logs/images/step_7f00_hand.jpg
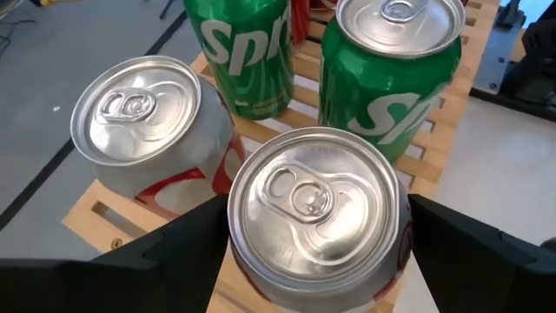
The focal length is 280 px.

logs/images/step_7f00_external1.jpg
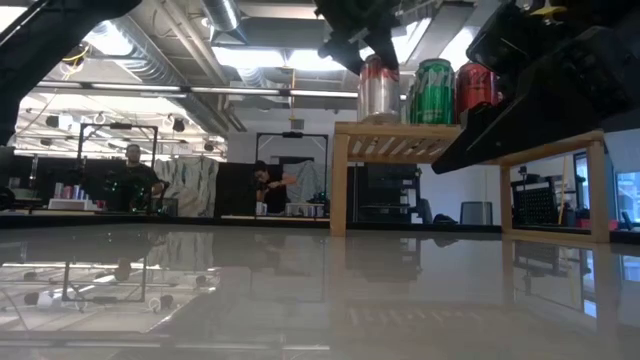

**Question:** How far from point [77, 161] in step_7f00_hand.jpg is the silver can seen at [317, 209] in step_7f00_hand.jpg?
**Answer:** roughly 169.6 cm

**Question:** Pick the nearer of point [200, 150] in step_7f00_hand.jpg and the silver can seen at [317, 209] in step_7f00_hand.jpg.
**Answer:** the silver can seen at [317, 209] in step_7f00_hand.jpg

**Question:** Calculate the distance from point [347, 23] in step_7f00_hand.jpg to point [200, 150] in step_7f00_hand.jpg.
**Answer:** roughly 8.6 cm

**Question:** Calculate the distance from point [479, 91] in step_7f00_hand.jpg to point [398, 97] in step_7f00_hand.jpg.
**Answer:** roughly 38.4 cm

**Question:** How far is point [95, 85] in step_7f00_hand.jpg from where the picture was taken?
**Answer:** roughly 11.0 cm

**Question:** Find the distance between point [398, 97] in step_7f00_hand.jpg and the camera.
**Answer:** roughly 12.5 cm

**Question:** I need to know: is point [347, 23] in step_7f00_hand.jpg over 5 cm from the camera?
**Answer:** yes

